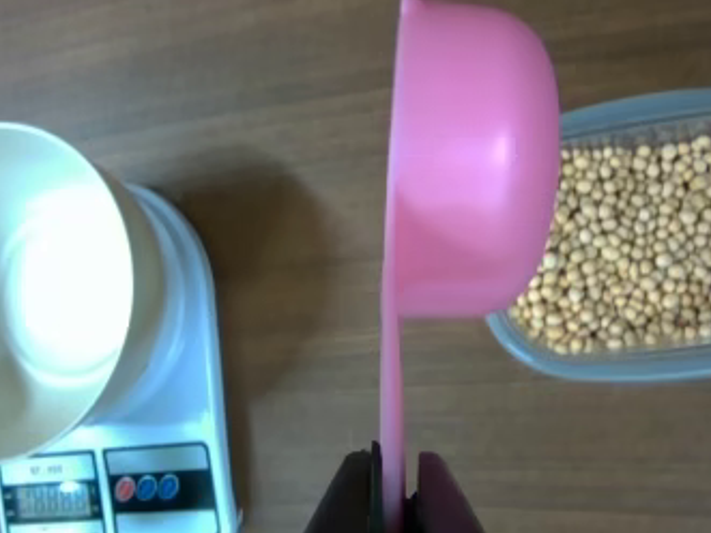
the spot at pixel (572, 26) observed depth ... 37.7 cm
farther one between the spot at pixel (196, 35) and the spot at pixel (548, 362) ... The spot at pixel (196, 35)
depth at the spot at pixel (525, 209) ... 12.5 cm
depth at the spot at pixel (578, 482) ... 36.2 cm
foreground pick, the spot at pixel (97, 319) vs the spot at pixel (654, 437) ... The spot at pixel (654, 437)
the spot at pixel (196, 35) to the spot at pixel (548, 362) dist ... 30.1 cm
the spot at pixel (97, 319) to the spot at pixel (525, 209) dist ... 33.7 cm
